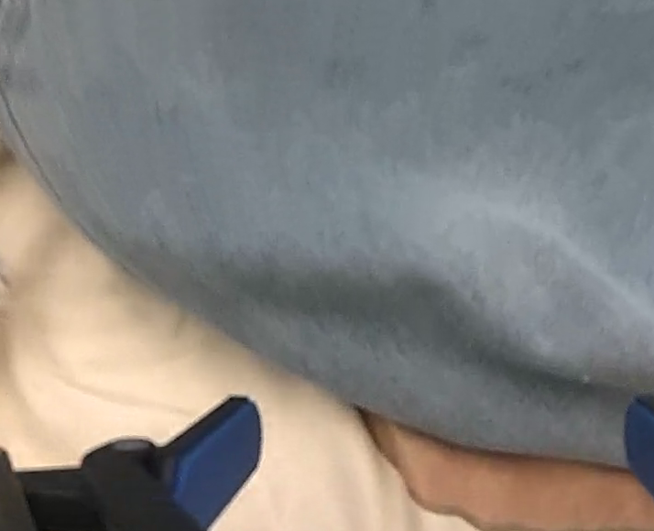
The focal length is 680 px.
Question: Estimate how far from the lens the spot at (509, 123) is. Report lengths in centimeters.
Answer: About 23.5 centimeters.

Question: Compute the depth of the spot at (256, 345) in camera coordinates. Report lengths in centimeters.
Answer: About 20.8 centimeters.

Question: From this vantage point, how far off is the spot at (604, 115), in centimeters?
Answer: About 23.8 centimeters.

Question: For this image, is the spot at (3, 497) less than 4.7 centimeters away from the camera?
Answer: Nope.

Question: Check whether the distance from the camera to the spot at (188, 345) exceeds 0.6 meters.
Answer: Nope.

